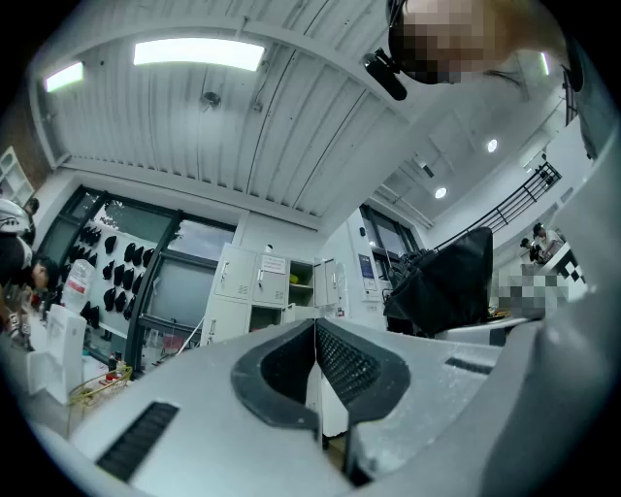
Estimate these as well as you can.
Checking: how far is point (317, 268) from my camera right now in m?
1.47 meters.
What's the distance to point (246, 159) from the camera position in m?
1.59 meters.
Of point (350, 302) and point (320, 233), which sits deeper in the scene?
Point (320, 233).
Give me the range from the camera to point (383, 235). Give it in m.
4.30 meters.
What's the depth of point (355, 259) in this frame in m?
2.56 meters.
